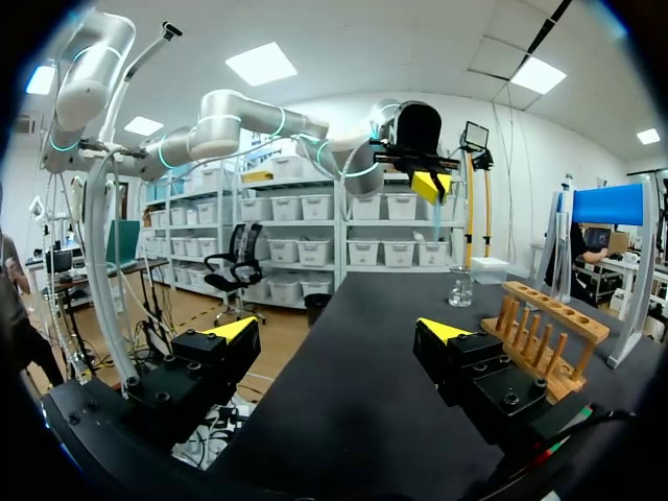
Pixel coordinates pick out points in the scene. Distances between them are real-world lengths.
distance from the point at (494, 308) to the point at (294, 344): 1.55 meters
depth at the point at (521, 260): 2.04 meters
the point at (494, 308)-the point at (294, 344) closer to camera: the point at (494, 308)
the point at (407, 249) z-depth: 1.85 meters
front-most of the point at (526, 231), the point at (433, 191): the point at (433, 191)
